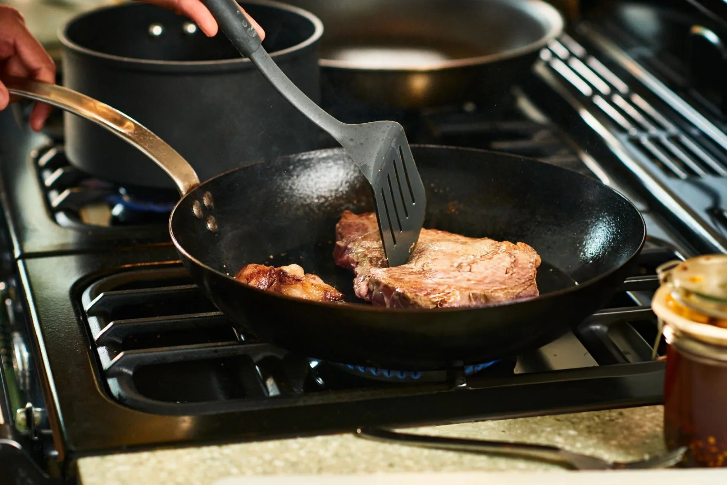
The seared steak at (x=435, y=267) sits 81.4 cm from the camera.
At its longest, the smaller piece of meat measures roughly 6.6 cm.
